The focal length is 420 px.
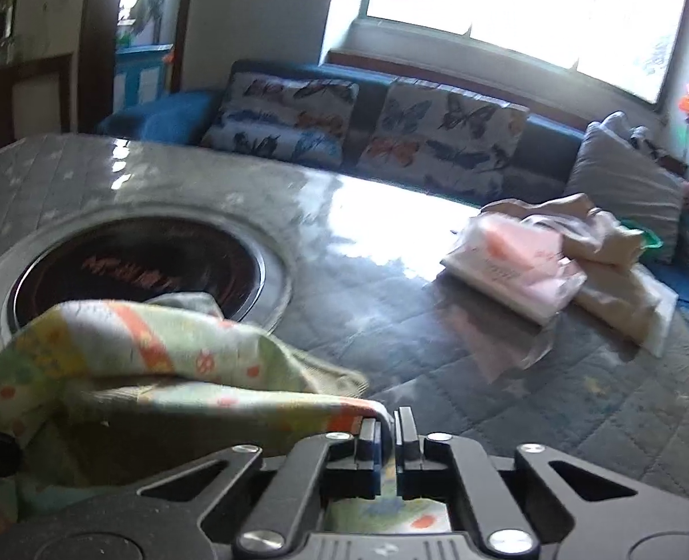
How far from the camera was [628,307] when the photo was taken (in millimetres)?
371

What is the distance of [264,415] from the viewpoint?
0.148m

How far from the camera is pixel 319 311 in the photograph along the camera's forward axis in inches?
13.00

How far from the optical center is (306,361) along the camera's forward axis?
27.5cm

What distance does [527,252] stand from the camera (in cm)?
35.6

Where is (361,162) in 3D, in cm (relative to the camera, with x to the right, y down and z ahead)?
(6.7, -50.5, 177.5)

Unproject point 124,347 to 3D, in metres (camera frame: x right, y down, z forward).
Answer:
(-0.088, 0.025, 0.151)

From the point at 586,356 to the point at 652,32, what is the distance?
297.8 centimetres

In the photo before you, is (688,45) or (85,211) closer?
(85,211)

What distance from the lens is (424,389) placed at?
0.275m

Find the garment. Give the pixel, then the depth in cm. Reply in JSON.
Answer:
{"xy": [157, 370], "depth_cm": 15.3}

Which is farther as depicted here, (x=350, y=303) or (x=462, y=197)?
(x=462, y=197)

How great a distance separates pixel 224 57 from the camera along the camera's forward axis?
194.0cm

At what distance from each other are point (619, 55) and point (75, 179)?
299.8 cm

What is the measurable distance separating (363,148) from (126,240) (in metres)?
1.549

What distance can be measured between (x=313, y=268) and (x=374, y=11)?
8.625ft

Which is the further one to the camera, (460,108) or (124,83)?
(124,83)

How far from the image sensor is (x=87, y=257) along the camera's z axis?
0.355 m
